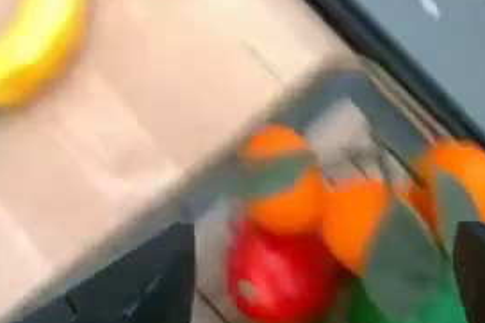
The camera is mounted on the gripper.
Does the green leaf at x=405, y=259 stretch wider than 70 mm?
nope
Estimate depth: the yellow banana at x=25, y=56. Use mm. Use a full sentence.
The distance from the camera to the yellow banana at x=25, y=56 comes out to 336 mm.
How far does the camera sit from the green leaf at x=405, y=259? Use mm. Use a full sentence.
As far as I can tell, the green leaf at x=405, y=259 is 221 mm from the camera.
